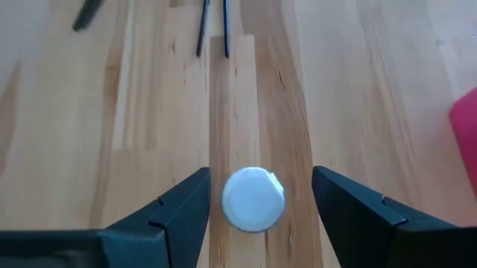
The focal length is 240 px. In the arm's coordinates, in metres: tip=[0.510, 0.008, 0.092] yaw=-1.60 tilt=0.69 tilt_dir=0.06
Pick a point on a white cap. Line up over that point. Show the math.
White cap: pixel (252, 193)
Where the gripper would land: (266, 174)
Error right in the picture ≈ -0.006 m
Error up in the picture ≈ -0.008 m
Picture right, in the arm's axes = (cos(yaw), sin(yaw)) = (cos(-1.60), sin(-1.60)) = (-0.029, -1.000)
Picture up, in the arm's axes = (-sin(yaw), cos(yaw)) = (1.000, -0.029)
Move = error right · picture right + error up · picture up = -0.006 · (-0.029, -1.000) + (-0.008) · (1.000, -0.029) = (-0.008, 0.006) m
New position = tip + move = (0.510, 0.008) + (-0.008, 0.006) = (0.502, 0.014) m
Distance to move = √((-0.008)² + 0.006²) = 0.010 m
Lined up to begin with (within 0.02 m)? 0.010 < 0.02, so yes
